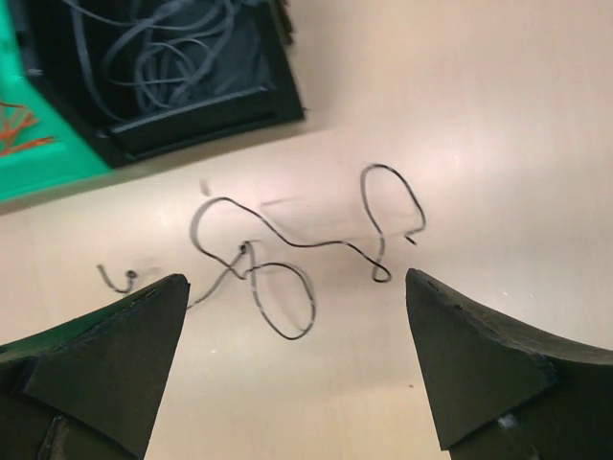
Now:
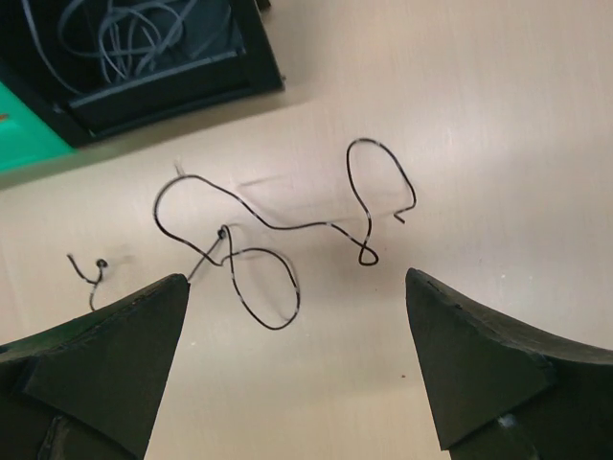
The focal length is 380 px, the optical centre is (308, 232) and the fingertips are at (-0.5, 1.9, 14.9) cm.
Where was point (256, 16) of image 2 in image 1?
[281, 52]
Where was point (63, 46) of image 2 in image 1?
[107, 77]
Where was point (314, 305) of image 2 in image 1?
[328, 317]
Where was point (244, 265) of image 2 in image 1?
[264, 279]
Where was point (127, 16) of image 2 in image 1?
[162, 49]
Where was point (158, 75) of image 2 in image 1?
[194, 105]
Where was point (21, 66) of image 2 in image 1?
[73, 97]
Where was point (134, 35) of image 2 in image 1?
[169, 67]
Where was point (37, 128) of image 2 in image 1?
[81, 151]
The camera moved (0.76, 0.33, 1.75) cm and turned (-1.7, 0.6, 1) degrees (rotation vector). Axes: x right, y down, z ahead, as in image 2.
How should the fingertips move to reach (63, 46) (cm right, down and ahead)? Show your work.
Same point in image 1: (107, 77)
Lens distortion: small
Without the rotation = (107, 77) rotated by (1.7, -0.6, -1) degrees = (96, 66)
Shift in x = 96 − 63 = 33 px
Pixels from centre = 96 − 308 = -212 px
Depth = (focal length × move right − pixels from centre × move ahead) / shift = (380 × 0.76 − (-212) × 1.75) / 33 = (288.8 − (-371)) / 33 = 659.8 / 33 = 20.0 cm
Right of the camera ≈ -13.1 cm
Down from the camera ≈ -10.0 cm
Offset = (right, down, depth) − fingertips = (-13.1, -10.0, 20.0) − (-0.5, 1.9, 14.9) = (-12.6, -11.9, 5.1) cm
Between the fingers? no
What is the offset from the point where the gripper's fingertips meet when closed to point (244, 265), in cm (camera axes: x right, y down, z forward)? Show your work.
Same point in image 1: (264, 279)
Lens distortion: small
Without the rotation = (264, 279) rotated by (1.7, -0.6, -1) degrees = (261, 268)
Shift in x = 261 − 244 = 17 px
Pixels from centre = 261 − 308 = -47 px
Depth = (focal length × move right − pixels from centre × move ahead) / shift = (380 × 0.76 − (-47) × 1.75) / 17 = (288.8 − (-82.25)) / 17 = 371.05 / 17 = 21.8 cm
Right of the camera = (x − centre x) × depth / focal length = (244 − 308) × 21.8 / 380 = -3.7 cm
Down from the camera = (y − centre y) × depth / focal length = (265 − 232) × 21.8 / 380 = 1.9 cm
Offset = (right, down, depth) − fingertips = (-3.7, 1.9, 21.8) − (-0.5, 1.9, 14.9) = (-3.2, 0.0, 6.9) cm
Between the fingers? no
